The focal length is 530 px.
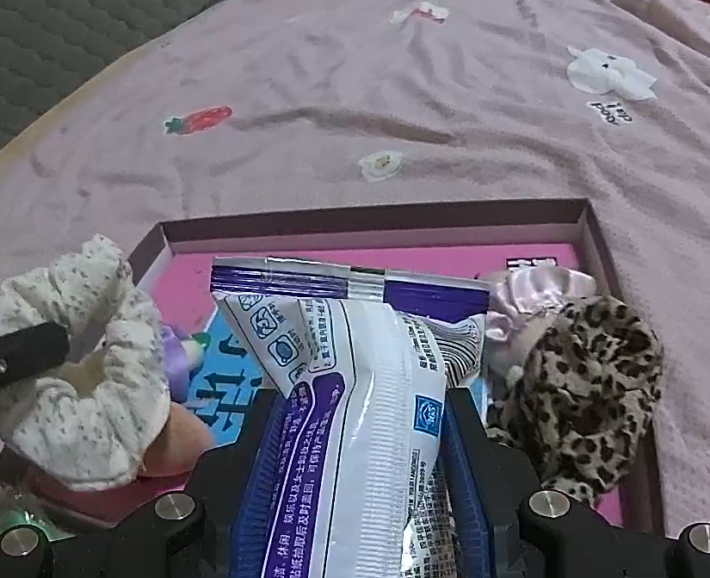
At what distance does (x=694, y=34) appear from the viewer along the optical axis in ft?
1.57

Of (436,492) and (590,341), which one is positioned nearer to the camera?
(436,492)

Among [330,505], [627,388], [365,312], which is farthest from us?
[627,388]

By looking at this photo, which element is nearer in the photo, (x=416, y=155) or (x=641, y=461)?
(x=641, y=461)

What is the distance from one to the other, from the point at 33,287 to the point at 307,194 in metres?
0.24

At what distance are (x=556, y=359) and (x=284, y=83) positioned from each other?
0.48 meters

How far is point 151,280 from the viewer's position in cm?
36.0

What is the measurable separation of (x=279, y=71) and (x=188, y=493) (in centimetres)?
57.9

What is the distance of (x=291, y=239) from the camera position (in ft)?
1.18

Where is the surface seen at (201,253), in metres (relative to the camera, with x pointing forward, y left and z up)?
(0.379, 0.112, 0.025)

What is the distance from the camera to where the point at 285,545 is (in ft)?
0.29

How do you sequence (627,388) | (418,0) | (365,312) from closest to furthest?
(365,312) < (627,388) < (418,0)

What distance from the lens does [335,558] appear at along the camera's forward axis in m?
0.09

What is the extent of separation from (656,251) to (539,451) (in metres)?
0.18

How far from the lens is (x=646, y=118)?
0.39 metres

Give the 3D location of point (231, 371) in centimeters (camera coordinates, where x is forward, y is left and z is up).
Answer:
(28.8, 6.9, -4.6)

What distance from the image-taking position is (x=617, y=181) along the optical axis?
13.19 inches

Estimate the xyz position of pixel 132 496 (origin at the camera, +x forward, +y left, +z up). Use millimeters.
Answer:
(229, 109, -102)

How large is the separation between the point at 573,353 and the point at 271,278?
10.1 cm

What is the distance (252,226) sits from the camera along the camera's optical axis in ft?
1.19

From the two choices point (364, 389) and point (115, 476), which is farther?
point (115, 476)

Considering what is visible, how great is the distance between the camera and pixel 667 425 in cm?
20.9

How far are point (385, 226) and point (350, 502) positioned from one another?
0.26 meters
